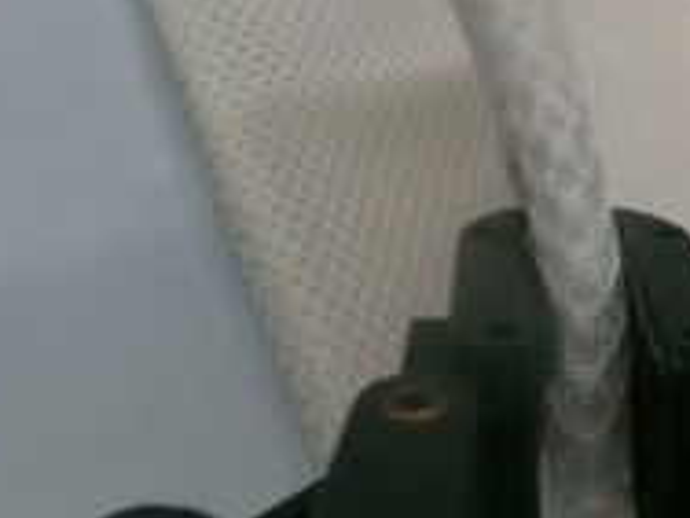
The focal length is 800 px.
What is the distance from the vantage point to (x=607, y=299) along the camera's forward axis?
0.087 metres

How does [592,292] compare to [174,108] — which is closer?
[592,292]

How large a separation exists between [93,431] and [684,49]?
181mm

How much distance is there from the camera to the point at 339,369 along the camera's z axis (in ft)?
0.453

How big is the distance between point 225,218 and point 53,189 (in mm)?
33

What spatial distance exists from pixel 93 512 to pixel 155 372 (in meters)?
0.025

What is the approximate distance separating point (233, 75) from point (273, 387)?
62 mm

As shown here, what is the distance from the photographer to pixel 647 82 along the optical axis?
207 mm

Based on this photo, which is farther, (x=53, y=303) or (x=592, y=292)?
(x=53, y=303)

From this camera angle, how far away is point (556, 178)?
90 millimetres

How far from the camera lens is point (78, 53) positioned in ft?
0.594

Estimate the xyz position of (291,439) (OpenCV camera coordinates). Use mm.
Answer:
(-9, 33, 152)

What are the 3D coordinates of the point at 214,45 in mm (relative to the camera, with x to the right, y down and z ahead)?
(-26, -44, 169)

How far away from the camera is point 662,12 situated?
222 mm

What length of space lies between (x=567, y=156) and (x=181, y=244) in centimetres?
9.6

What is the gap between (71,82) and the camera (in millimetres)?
177

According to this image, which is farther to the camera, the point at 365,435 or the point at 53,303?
the point at 53,303

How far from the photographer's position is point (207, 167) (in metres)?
0.173

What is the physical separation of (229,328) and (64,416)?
1.24 inches

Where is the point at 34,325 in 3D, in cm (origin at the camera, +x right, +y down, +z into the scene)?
(-5.4, 1.2, 15.4)

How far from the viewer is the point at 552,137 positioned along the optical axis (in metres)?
0.091
